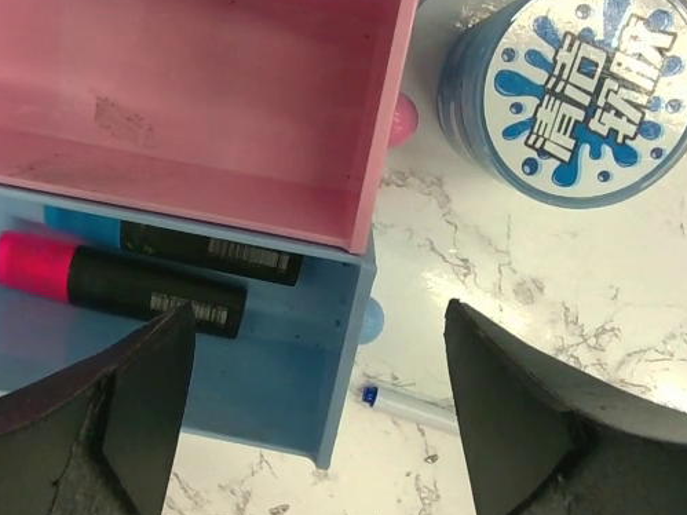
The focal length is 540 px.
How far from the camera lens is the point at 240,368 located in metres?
0.218

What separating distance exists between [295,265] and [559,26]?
0.415 feet

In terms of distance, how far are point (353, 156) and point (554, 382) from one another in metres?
0.149

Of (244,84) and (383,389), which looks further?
(383,389)

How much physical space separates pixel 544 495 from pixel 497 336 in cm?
3.7

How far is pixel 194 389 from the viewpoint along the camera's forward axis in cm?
19.9

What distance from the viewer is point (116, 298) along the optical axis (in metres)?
0.224

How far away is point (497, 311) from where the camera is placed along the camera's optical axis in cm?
24.3

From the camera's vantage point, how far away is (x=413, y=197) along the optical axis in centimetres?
22.9

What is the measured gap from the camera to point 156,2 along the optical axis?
20.5cm

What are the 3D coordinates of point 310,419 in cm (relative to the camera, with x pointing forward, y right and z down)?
(19.3, -1.2, 5.8)

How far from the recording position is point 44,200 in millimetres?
156

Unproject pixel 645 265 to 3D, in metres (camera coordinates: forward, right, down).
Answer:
(0.236, 0.130, 0.003)

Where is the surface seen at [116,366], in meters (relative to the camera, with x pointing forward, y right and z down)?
(0.096, -0.041, 0.020)

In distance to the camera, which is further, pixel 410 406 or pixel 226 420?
pixel 410 406

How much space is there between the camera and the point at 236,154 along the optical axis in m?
0.224

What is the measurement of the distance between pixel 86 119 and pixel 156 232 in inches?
2.32

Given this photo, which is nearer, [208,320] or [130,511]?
[130,511]

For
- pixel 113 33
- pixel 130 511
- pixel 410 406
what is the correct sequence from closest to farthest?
1. pixel 130 511
2. pixel 113 33
3. pixel 410 406

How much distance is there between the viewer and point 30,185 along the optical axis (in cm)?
15.7

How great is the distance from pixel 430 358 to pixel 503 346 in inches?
5.70

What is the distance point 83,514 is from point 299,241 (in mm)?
95

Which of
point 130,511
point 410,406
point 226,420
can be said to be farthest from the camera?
point 410,406
